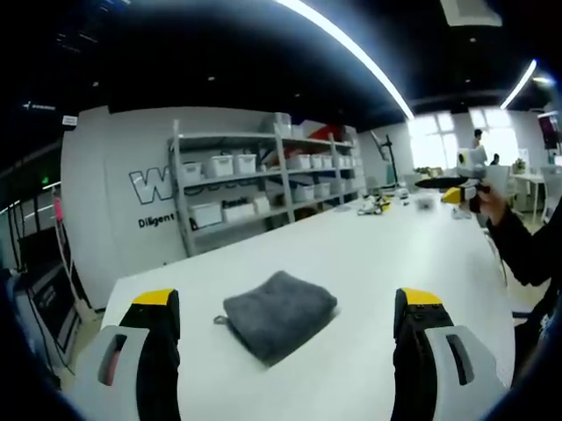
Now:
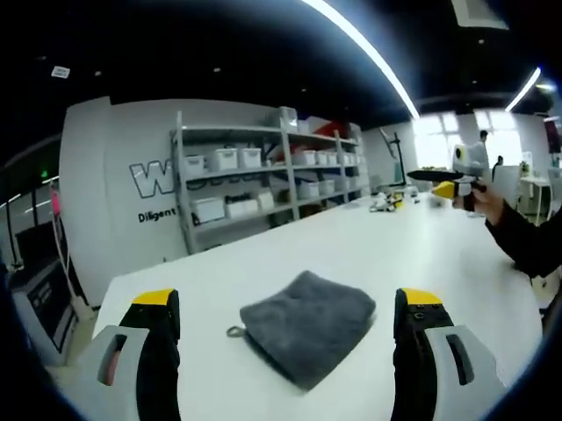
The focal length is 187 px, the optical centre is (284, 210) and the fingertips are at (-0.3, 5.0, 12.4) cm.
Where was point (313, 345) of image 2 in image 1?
[278, 330]
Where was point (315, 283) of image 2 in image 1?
[286, 281]
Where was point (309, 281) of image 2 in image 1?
[281, 279]
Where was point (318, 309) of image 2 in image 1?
[284, 302]
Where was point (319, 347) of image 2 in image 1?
[282, 332]
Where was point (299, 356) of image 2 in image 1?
[264, 337]
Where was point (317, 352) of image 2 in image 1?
[281, 336]
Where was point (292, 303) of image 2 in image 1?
[265, 296]
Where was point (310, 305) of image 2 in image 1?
[279, 299]
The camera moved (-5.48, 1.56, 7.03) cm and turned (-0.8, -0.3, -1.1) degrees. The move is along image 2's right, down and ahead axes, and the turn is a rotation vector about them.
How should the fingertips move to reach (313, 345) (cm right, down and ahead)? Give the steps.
In image 1: (278, 330)
Lens distortion: too large to triangulate
Estimated depth ≈ 19.9 cm
Right of the camera ≈ 3.8 cm
Down from the camera ≈ 17.8 cm
From the fingertips = (right, down, depth) − fingertips = (3.8, 17.8, 19.9) − (-0.3, 5.0, 12.4) = (4.1, 12.8, 7.5) cm
Is that point where the fingertips would close? no
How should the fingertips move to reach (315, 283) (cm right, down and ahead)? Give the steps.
In image 1: (286, 281)
Lens distortion: too large to triangulate
Estimated depth ≈ 33.8 cm
Right of the camera ≈ 6.0 cm
Down from the camera ≈ 14.1 cm
From the fingertips = (right, down, depth) − fingertips = (6.0, 14.1, 33.8) − (-0.3, 5.0, 12.4) = (6.3, 9.1, 21.4) cm
Is that point where the fingertips would close? no
